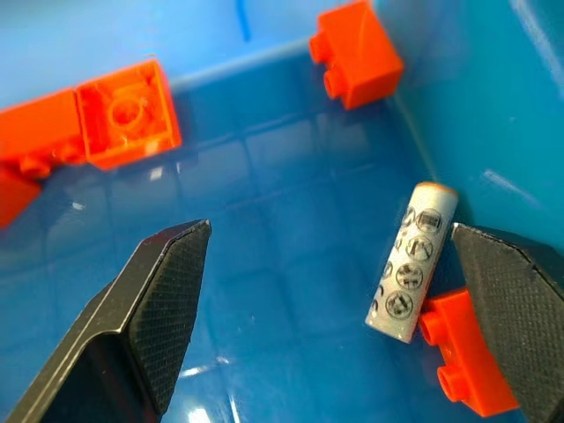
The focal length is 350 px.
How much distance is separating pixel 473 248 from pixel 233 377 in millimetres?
92

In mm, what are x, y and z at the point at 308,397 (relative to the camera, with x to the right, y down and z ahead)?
(11, 66, 123)

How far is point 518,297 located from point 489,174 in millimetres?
42

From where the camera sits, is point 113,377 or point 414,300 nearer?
point 113,377

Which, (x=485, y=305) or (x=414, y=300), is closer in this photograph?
(x=485, y=305)

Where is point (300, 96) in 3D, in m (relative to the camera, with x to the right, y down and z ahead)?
(0.010, -0.049, 0.148)

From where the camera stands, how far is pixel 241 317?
0.428 feet

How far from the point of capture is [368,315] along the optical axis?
11.9cm

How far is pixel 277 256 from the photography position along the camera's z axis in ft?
0.441

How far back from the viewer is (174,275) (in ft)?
0.245

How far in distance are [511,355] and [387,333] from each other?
4.2 centimetres

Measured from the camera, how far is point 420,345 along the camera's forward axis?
0.404ft

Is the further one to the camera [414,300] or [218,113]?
[218,113]

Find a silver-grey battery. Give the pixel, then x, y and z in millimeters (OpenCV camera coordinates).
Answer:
[411, 261], at (45, 17, 115)

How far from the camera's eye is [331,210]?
0.448 feet

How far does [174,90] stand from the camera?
154 millimetres

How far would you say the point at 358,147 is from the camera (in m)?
0.141

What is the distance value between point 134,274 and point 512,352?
0.271ft
